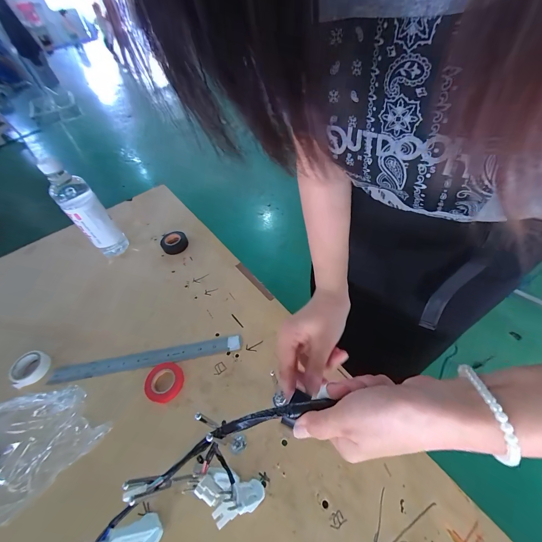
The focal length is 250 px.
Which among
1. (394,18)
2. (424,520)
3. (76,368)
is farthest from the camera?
(76,368)

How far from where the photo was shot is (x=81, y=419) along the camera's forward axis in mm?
352

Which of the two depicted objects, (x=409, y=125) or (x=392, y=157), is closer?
(x=409, y=125)

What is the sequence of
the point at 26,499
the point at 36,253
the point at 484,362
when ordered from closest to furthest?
the point at 26,499 → the point at 36,253 → the point at 484,362

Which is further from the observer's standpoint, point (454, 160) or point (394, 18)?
point (454, 160)

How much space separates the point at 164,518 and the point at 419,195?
0.442 m

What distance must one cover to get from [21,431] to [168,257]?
35.8 cm

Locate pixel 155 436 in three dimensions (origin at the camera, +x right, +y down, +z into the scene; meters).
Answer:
(-0.164, 0.234, 0.363)

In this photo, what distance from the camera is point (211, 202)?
2.440 feet

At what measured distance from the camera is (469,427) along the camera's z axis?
16.4 cm

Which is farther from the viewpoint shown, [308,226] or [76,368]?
[76,368]

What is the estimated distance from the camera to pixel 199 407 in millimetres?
382

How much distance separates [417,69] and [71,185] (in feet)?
1.988

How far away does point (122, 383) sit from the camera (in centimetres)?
40.3

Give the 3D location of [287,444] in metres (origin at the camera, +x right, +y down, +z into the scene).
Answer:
(0.022, 0.230, 0.343)

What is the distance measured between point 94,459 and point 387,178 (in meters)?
0.492

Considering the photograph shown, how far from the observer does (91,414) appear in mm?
360

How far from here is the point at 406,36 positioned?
137mm

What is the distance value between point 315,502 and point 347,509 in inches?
1.41

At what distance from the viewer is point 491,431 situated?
15.8 centimetres

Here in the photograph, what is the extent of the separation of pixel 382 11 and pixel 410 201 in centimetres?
14.1

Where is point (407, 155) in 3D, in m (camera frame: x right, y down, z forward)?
(0.101, -0.086, 0.190)

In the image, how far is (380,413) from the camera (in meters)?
0.184
